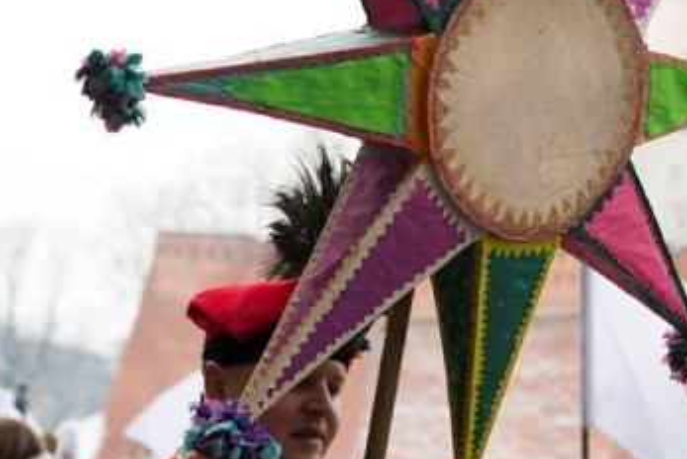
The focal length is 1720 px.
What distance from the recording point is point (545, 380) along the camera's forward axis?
38.6 metres

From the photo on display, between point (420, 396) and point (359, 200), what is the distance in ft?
117

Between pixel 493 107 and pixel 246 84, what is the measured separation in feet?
1.35

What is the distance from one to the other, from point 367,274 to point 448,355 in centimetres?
32

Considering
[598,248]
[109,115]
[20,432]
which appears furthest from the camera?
[20,432]

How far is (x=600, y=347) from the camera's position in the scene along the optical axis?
23.8 feet

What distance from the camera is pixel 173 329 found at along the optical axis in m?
42.7

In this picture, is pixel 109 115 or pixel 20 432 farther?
pixel 20 432

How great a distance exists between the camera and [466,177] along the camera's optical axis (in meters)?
2.59

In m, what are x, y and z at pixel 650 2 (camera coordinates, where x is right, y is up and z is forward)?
(0.51, 0.38, 2.86)

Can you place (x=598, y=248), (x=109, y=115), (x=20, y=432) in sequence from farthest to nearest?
(x=20, y=432), (x=598, y=248), (x=109, y=115)

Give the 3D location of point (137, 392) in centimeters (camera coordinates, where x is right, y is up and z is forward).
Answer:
(-501, -399, 4236)

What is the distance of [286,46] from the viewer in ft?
8.20

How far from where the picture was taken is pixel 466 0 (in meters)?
2.56

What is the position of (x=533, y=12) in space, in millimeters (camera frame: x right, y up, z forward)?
(293, 334, 2641)

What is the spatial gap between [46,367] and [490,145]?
155 ft

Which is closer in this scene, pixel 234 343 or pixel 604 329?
pixel 234 343

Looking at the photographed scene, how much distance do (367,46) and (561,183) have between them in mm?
423

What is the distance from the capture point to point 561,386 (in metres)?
38.3

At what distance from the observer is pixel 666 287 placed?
9.59 ft

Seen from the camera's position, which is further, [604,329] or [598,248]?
[604,329]

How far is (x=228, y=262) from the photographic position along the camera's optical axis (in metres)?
42.0

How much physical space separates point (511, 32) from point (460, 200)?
0.90 ft
